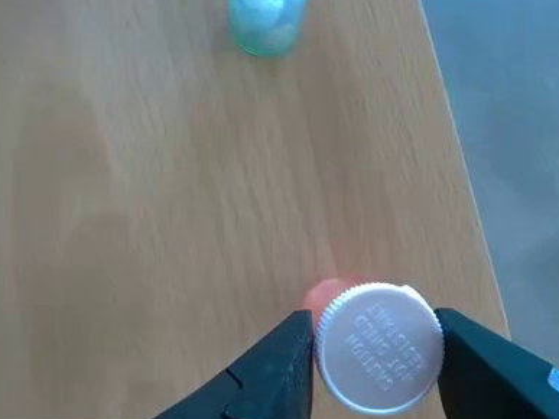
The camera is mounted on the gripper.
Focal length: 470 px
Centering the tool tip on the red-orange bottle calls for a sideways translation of 0.2 cm left.
